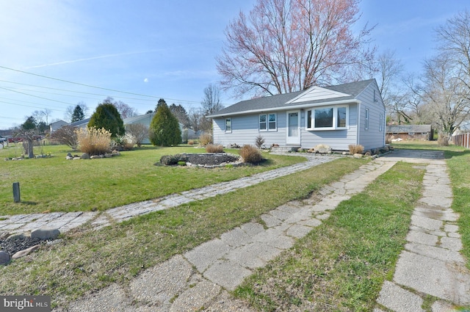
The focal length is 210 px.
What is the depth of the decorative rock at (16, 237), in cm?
238.3
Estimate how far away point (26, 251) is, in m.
2.086
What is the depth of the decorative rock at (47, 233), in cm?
240.0
